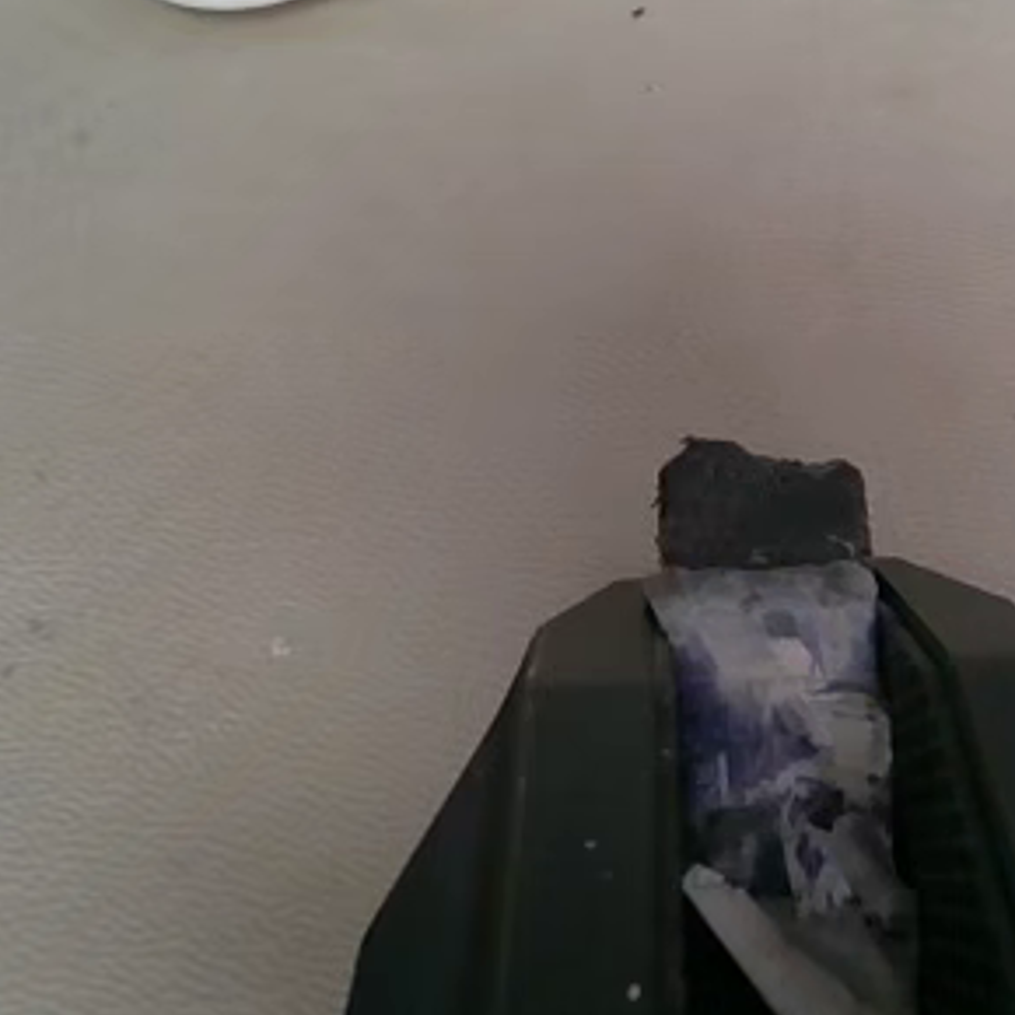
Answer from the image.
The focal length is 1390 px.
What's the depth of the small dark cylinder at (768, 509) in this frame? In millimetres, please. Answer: 94 millimetres
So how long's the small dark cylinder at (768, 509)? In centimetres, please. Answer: 1.4 centimetres
